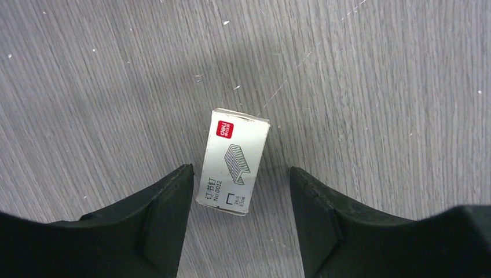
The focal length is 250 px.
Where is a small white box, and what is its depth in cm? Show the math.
Pixel: (237, 135)
Edge pixels: (205, 155), (258, 168)
Size in the image = sqrt((258 - 205)**2 + (168 - 155)**2) = 55 px
True size ~ 3.0 cm
Distance = focal length * true size / size in the image = 250 * 3.0 / 55 = 13.6 cm
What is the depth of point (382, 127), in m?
0.141
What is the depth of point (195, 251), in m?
0.173
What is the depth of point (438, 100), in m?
0.135
